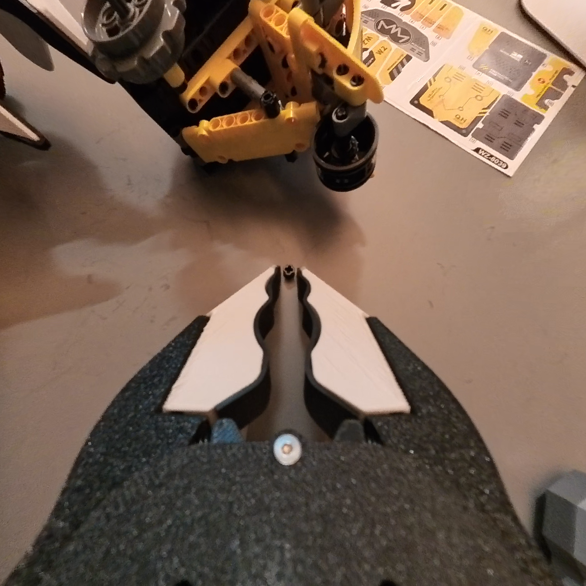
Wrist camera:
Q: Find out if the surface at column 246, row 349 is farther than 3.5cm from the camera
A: Yes.
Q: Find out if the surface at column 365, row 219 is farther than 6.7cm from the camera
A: Yes.
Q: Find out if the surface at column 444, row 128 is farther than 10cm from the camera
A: Yes.
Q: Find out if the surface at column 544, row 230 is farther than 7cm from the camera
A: Yes.
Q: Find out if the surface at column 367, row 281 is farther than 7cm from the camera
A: Yes.
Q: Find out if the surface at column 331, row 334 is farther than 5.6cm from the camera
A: Yes.
